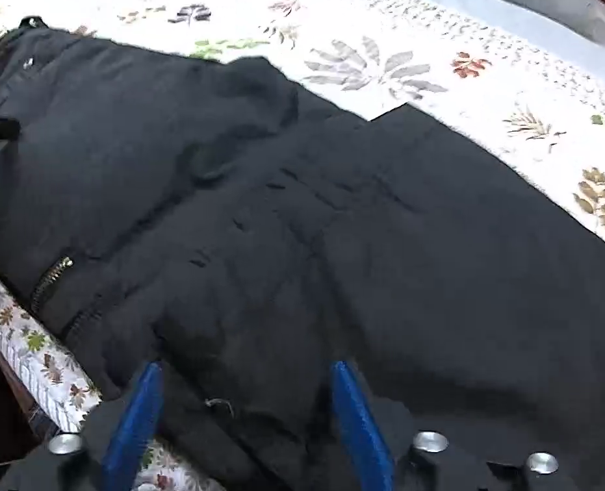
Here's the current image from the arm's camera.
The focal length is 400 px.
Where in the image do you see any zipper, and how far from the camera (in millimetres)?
column 52, row 278, 185 mm
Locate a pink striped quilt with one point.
The camera can't see the pink striped quilt from here.
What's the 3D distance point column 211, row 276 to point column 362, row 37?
I get 419 mm.
